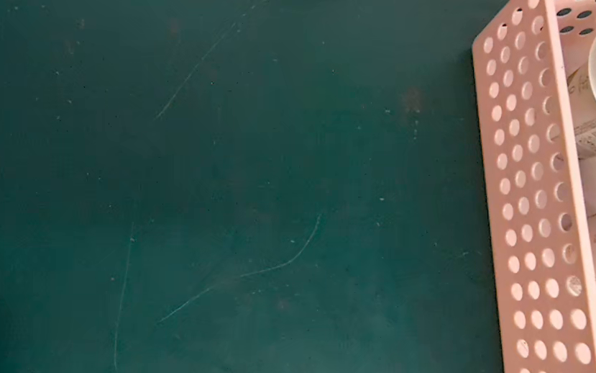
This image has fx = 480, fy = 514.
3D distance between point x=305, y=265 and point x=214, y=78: 120 millimetres
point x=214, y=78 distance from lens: 296 millimetres
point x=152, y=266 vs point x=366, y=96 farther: point x=366, y=96
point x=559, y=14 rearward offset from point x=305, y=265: 44 millimetres
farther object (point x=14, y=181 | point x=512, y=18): point x=512, y=18
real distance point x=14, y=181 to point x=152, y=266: 87 millimetres
